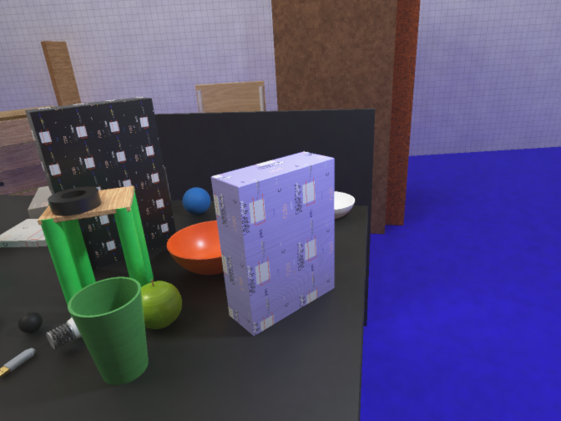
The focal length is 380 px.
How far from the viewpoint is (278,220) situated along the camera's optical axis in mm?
480

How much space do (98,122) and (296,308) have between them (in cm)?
45.2

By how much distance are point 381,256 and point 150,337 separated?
1584 millimetres

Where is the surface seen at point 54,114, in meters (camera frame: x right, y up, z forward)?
(-0.357, 0.151, 0.595)

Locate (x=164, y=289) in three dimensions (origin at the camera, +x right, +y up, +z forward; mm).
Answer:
(-161, -109, 520)

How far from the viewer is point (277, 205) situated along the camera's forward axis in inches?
18.61

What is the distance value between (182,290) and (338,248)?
0.297m

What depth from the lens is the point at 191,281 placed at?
64.2 cm

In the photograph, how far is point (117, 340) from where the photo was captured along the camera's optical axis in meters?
0.415

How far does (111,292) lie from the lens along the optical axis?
464 millimetres

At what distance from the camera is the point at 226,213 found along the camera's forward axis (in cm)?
46.6

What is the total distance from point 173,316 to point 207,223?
9.76 inches

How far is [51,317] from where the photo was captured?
0.572 m

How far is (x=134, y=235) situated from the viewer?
21.13 inches

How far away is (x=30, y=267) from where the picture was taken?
721mm

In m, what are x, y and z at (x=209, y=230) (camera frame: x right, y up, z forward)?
(-0.139, -0.039, 0.737)

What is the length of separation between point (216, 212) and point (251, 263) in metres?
0.081

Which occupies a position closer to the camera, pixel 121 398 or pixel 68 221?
pixel 121 398

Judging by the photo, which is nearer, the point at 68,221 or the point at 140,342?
the point at 140,342

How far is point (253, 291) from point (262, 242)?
67 millimetres
